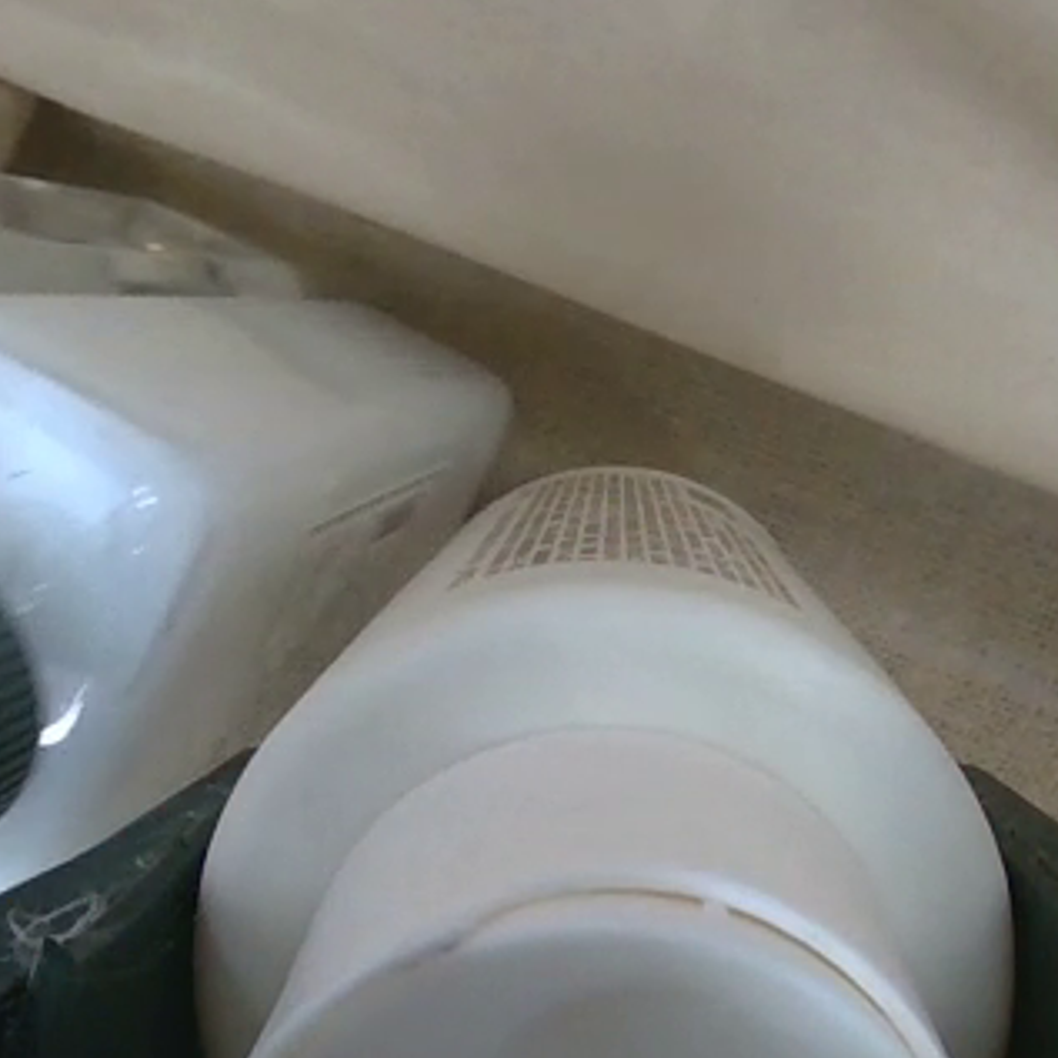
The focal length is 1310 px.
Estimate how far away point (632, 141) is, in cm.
19.0
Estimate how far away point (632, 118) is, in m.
0.185
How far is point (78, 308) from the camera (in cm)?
15.1
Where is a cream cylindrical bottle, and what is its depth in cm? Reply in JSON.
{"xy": [609, 949], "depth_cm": 7.2}
